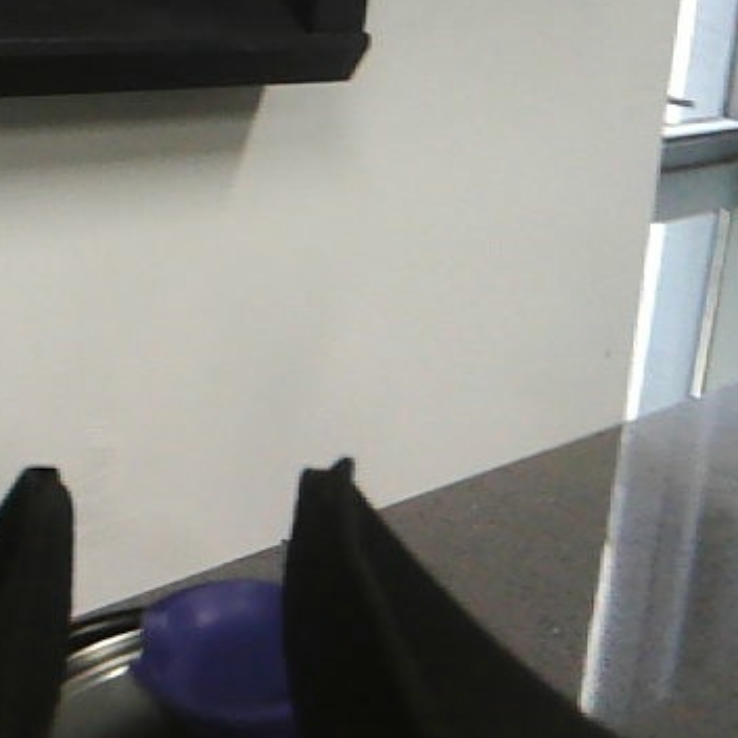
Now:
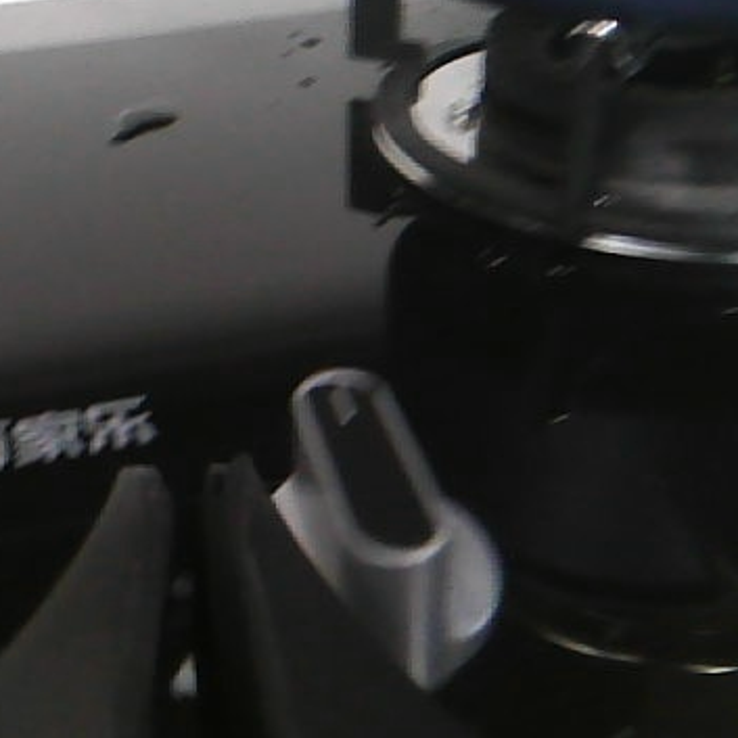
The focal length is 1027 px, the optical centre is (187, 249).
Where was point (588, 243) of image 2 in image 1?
out of view
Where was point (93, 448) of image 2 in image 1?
out of view
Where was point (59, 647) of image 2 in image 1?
on the gripper
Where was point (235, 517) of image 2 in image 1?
on the gripper
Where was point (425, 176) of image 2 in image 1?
out of view
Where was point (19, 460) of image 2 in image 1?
out of view
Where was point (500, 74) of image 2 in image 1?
out of view
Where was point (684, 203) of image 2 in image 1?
out of view
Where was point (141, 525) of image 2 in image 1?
on the gripper
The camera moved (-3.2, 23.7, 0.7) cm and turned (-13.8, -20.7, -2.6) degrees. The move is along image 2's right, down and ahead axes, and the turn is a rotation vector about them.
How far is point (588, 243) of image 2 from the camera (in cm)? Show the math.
Match in image 1: out of view, so can't triangulate
Depth ~ 27.0 cm
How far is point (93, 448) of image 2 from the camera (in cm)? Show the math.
Match in image 1: out of view, so can't triangulate
Depth ~ 22.7 cm
